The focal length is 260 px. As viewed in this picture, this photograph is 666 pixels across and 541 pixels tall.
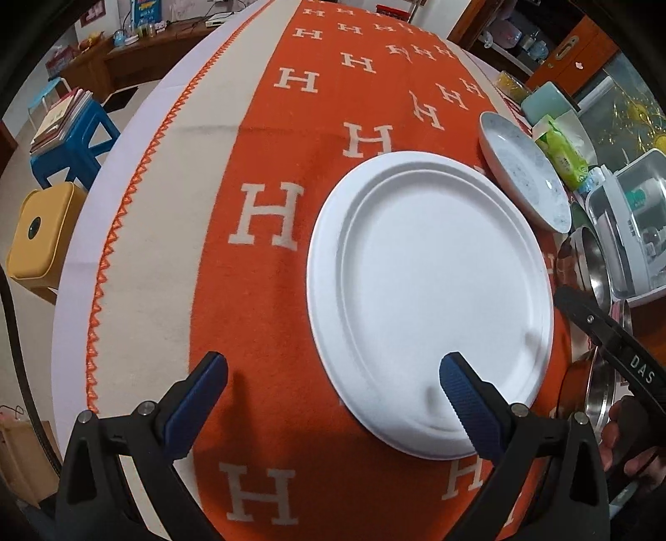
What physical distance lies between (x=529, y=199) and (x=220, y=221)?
0.324 m

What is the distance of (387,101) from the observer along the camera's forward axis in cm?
21.9

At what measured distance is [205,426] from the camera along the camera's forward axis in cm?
11.3

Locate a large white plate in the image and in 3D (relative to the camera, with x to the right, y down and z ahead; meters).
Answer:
[421, 291], at (0.056, 0.006, 0.155)

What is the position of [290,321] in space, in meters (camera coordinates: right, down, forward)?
(-0.023, 0.022, 0.140)

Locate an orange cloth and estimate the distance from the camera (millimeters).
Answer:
[267,291], 141 millimeters

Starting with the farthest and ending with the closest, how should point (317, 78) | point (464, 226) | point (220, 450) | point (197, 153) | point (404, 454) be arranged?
1. point (317, 78)
2. point (464, 226)
3. point (197, 153)
4. point (404, 454)
5. point (220, 450)

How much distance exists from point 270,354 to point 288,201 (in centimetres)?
9.6

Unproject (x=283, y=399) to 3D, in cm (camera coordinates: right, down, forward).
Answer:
(-2.6, 6.4, 12.7)

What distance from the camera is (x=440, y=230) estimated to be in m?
0.172

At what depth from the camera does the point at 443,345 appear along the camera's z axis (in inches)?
5.89

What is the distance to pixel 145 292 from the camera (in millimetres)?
123

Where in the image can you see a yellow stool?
[38,233]

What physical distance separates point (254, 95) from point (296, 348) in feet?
0.721

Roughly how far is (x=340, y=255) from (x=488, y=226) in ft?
0.478

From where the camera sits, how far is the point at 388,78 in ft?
0.783

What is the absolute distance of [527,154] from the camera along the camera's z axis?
0.835 ft

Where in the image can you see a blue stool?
(71, 137)

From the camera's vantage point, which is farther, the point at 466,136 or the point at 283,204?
the point at 466,136

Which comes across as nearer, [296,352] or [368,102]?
[296,352]

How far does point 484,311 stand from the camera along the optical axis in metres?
0.165
